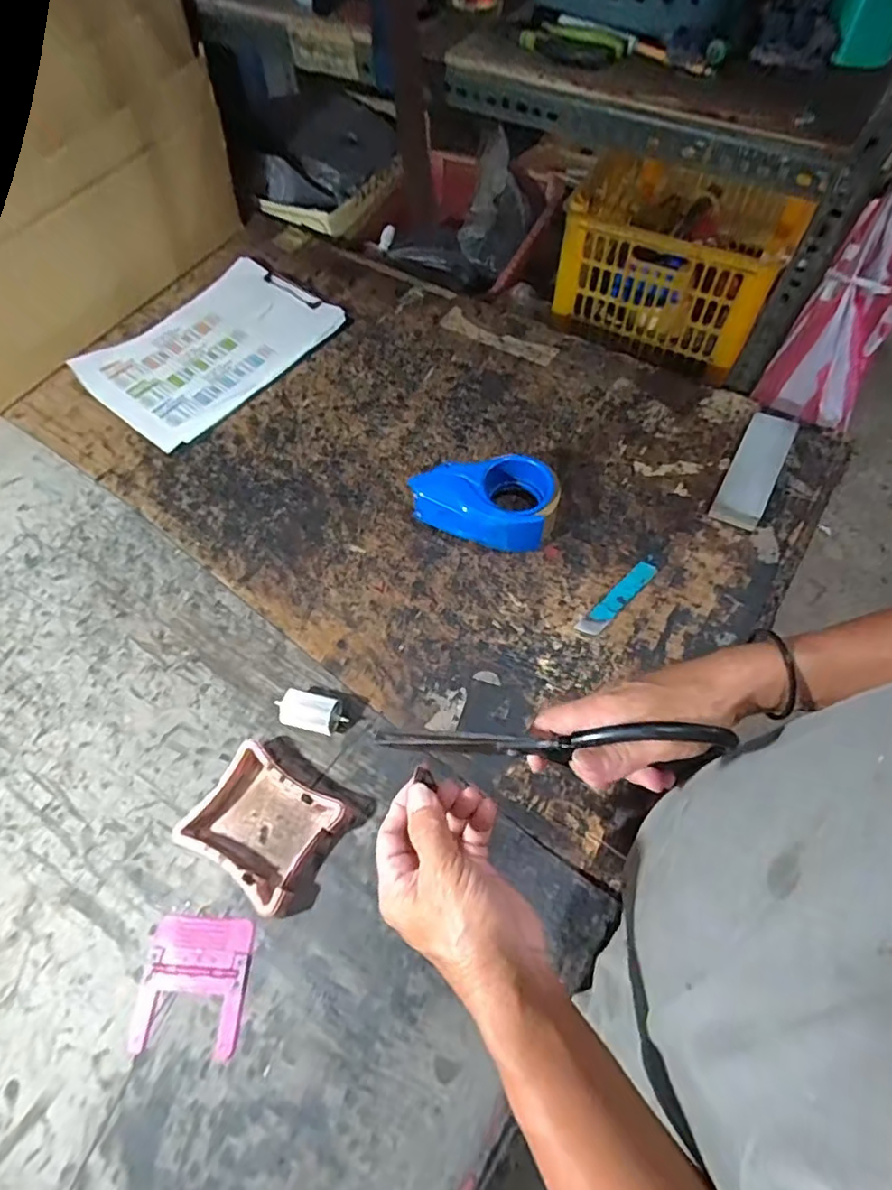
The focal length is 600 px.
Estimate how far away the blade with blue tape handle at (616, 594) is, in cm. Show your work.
Endpoints: (582, 634), (653, 563)
Real size: about 10.9 cm
Size in pixels = sqrt((653 - 582)^2 + (634 - 563)^2) = 100 px
Distance = focal length * real size / size in pixels = 600 * 10.9 / 100 = 65.4 cm
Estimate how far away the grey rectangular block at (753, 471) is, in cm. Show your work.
Endpoints: (777, 416), (729, 525)
Real size: about 13.7 cm
Size in pixels = sqrt((777 - 729)^2 + (525 - 416)^2) = 119 px
Distance = focal length * real size / size in pixels = 600 * 13.7 / 119 = 69.1 cm
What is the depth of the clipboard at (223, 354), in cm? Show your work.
Endpoints: (111, 412), (311, 293)
Real size: about 33.6 cm
Size in pixels = sqrt((311 - 111)^2 + (412 - 293)^2) = 233 px
Distance = focal length * real size / size in pixels = 600 * 33.6 / 233 = 86.5 cm
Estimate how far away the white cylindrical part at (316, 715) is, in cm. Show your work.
Endpoints: (274, 704), (349, 722)
Real size: about 7.6 cm
Size in pixels = sqrt((349 - 274)^2 + (722 - 704)^2) = 77 px
Distance = focal length * real size / size in pixels = 600 * 7.6 / 77 = 59.2 cm
